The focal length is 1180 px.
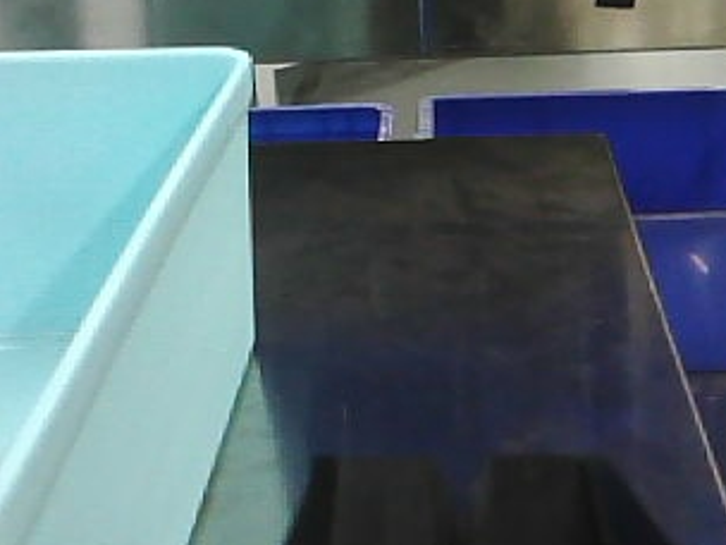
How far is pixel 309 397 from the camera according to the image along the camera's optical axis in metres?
0.388

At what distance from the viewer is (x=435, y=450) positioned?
0.360m

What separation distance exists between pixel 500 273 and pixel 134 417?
22.3 centimetres

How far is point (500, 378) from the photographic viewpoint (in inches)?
15.43

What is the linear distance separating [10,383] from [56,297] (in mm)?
35

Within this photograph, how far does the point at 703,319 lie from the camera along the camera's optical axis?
1.135 metres

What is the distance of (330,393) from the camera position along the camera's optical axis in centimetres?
39.1

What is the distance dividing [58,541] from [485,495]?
0.130 m

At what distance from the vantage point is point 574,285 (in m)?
0.445

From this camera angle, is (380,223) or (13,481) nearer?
(13,481)

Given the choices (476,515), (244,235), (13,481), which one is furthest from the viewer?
(244,235)

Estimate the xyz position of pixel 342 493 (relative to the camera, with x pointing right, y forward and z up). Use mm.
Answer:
(-2, 106, -19)

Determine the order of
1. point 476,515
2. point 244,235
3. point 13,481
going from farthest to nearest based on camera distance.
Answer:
point 244,235 → point 13,481 → point 476,515

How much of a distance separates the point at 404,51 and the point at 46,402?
374 millimetres

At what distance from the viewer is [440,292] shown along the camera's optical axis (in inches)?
17.58

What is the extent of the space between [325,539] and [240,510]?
0.809 ft

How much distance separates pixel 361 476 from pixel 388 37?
1.498 feet

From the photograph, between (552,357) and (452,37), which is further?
(452,37)

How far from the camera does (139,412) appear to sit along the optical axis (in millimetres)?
265

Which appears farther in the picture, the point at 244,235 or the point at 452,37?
the point at 452,37

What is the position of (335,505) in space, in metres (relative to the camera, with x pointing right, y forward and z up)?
(-0.002, 0.104, -0.020)

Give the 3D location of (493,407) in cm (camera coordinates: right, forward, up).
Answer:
(4.2, 37.9, -4.3)

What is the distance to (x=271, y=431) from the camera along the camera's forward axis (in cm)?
37.3
